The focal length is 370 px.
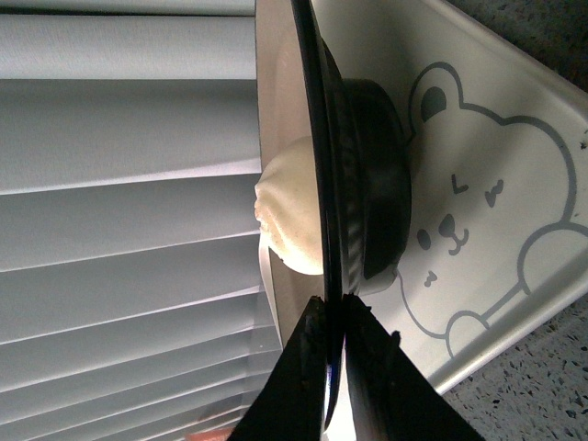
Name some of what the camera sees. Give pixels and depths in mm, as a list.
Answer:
- bun (289, 216): 158 mm

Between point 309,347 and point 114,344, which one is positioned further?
point 114,344

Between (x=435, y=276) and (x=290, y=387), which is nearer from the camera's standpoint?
(x=290, y=387)

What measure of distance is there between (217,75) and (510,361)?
0.291m

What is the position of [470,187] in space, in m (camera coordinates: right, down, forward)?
(0.067, -0.014, 0.137)

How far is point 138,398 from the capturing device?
805 mm

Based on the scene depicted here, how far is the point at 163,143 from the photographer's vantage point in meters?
0.348

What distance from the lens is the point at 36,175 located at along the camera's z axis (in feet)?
1.036

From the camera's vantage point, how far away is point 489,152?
0.416ft

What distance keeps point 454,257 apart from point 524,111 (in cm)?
6.3

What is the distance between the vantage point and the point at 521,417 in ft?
0.432

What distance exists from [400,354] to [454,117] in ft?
0.339

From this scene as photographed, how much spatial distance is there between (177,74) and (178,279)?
32.9 cm

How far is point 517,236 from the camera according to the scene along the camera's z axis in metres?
0.119

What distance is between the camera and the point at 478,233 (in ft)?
0.446

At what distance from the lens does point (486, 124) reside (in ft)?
0.415

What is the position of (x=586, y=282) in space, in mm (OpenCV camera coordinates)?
(80, 16, 100)

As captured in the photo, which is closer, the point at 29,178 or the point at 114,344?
the point at 29,178
